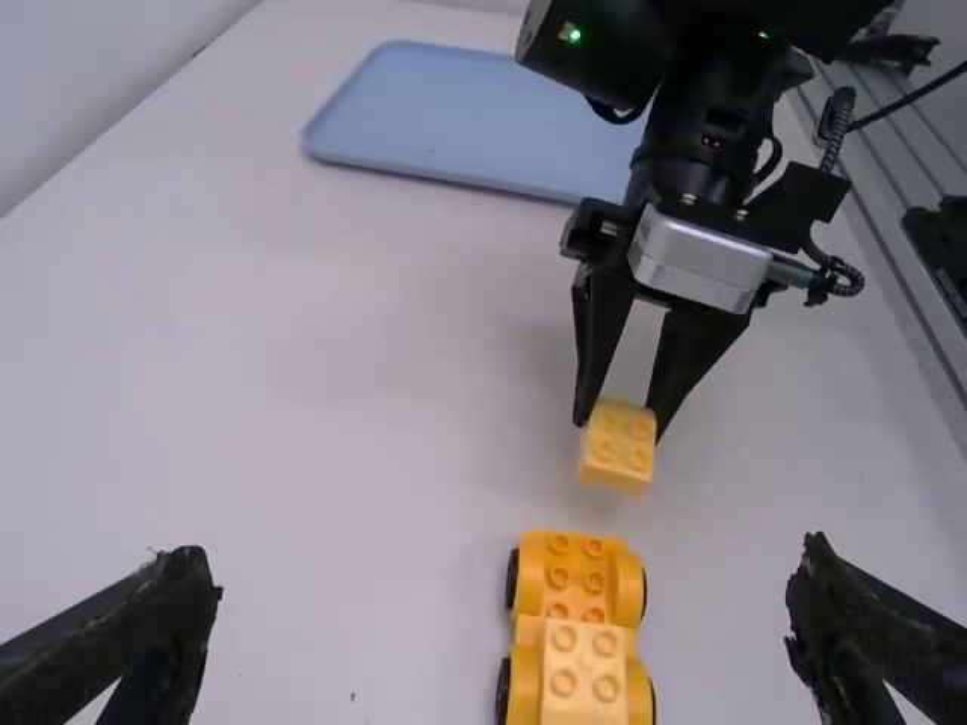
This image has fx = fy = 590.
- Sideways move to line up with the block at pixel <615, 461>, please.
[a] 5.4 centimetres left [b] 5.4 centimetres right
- b
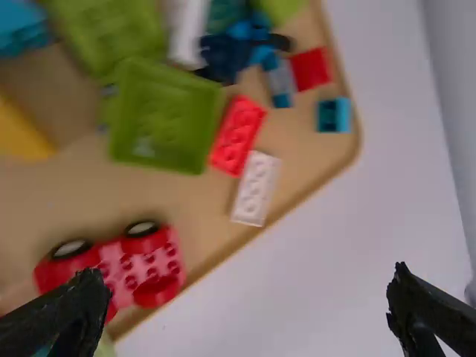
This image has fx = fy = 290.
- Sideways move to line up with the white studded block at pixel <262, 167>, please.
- 1.6 centimetres right
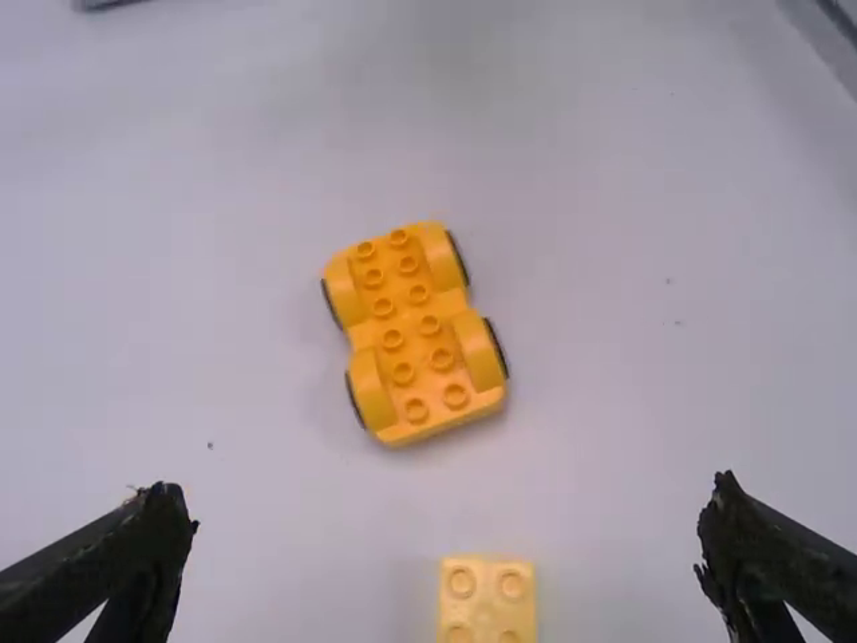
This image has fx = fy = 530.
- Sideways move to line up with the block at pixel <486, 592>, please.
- 1.4 centimetres right
